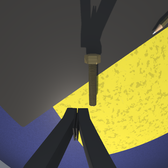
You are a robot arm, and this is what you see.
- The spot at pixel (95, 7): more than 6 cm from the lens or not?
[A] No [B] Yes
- [B]
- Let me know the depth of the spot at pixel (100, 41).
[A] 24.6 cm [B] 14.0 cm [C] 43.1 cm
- [B]
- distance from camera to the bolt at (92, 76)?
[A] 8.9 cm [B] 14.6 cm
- [B]
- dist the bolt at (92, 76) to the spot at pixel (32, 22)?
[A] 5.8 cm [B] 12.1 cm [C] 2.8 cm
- [B]
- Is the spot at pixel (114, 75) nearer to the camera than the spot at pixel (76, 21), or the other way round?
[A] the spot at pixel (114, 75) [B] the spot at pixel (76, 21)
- [B]
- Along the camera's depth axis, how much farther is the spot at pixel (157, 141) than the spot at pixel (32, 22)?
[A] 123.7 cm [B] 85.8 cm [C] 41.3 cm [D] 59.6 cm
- [A]
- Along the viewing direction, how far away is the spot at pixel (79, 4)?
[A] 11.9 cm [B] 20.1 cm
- [A]
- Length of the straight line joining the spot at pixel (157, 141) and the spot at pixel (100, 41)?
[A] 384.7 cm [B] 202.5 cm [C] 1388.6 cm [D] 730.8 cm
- [B]
